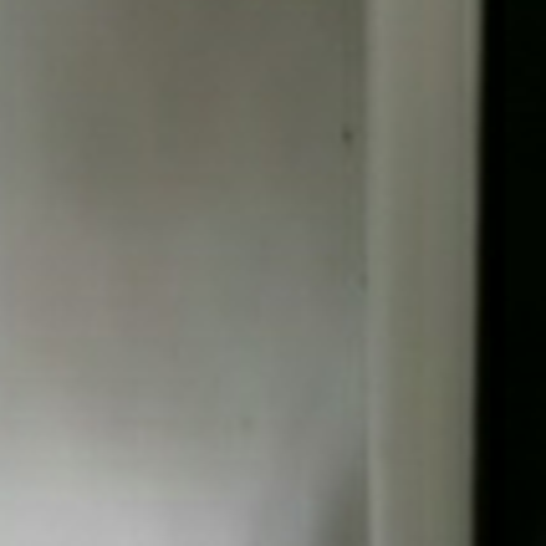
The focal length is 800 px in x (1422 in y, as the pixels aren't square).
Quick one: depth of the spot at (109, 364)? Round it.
The camera sees the spot at (109, 364) at a depth of 9 centimetres.

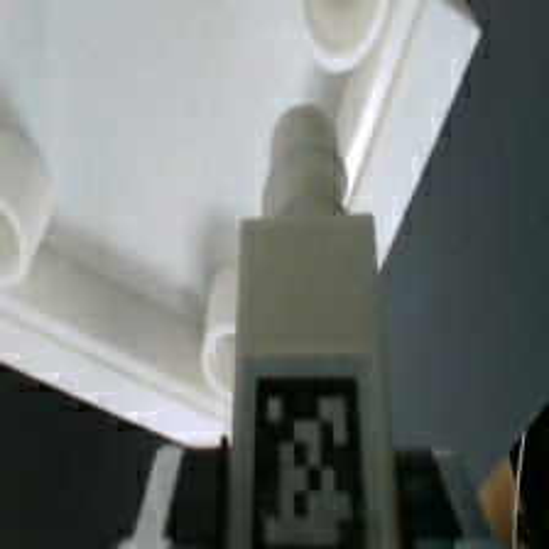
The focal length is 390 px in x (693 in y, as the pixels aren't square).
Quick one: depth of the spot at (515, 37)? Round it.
The camera sees the spot at (515, 37) at a depth of 16 centimetres.

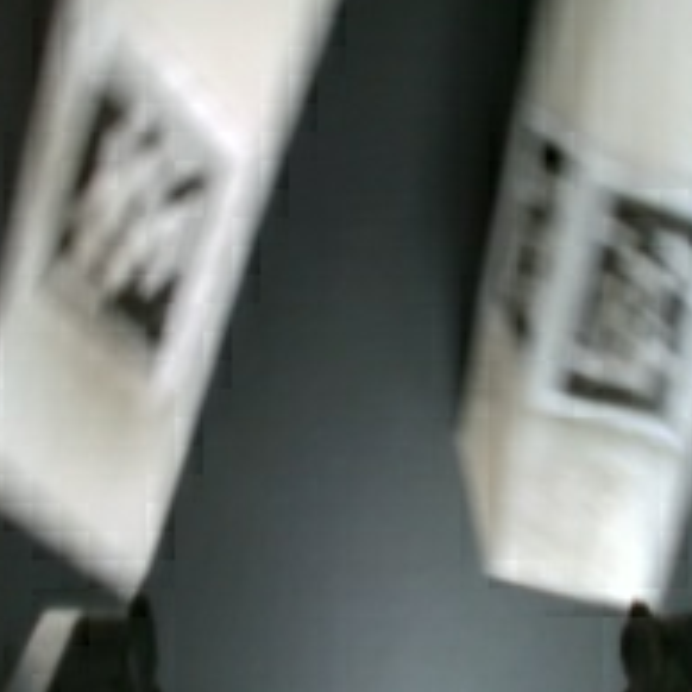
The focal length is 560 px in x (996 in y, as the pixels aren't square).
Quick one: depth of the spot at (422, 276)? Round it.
The camera sees the spot at (422, 276) at a depth of 12 centimetres.

